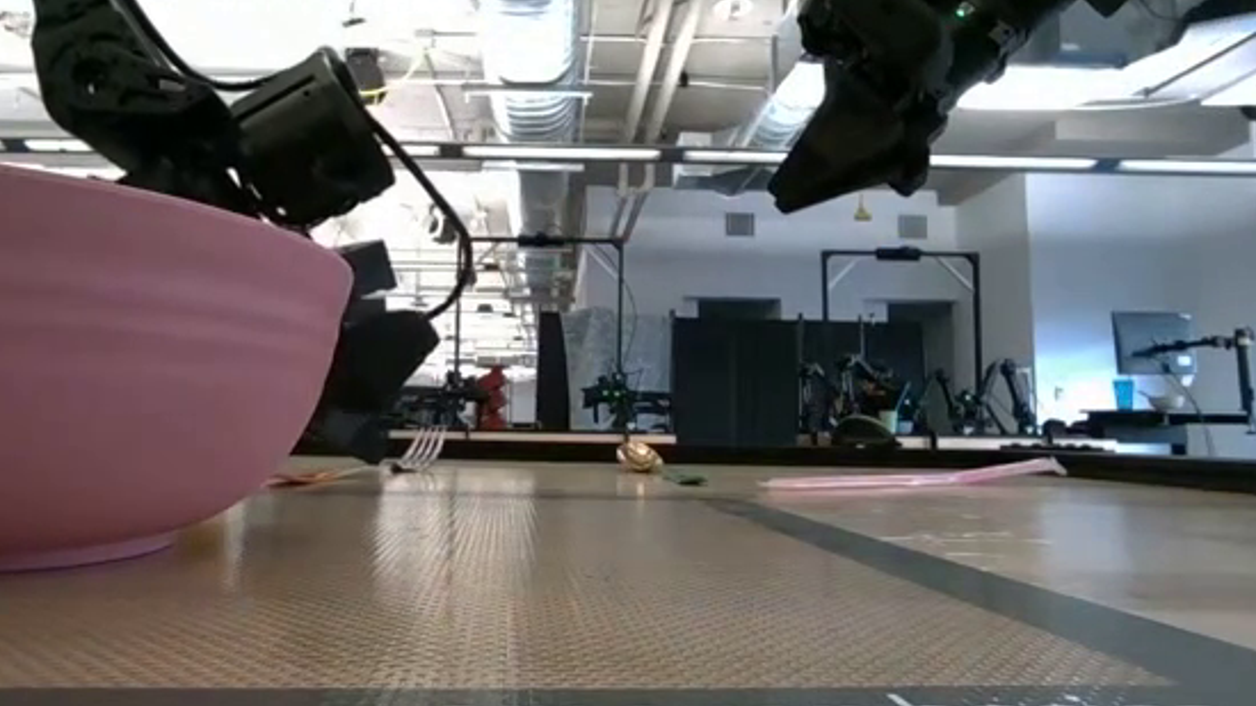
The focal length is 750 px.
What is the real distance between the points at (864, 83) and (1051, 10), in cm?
11.3
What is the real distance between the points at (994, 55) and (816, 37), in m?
0.104
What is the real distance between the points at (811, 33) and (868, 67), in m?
0.084
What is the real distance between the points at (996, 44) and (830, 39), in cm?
9.6
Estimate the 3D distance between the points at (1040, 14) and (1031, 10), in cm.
0.8
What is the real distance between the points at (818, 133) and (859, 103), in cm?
2.6
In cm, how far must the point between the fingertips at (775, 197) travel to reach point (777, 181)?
1.8
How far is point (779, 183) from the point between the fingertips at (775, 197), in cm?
1.8
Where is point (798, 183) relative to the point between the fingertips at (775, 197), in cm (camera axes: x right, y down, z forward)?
0.6, -0.3, -2.4
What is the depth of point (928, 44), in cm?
35.2
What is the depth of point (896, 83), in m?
0.399
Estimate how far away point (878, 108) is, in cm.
40.1
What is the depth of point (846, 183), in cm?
46.1
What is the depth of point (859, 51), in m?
0.462
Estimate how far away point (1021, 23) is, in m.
0.407
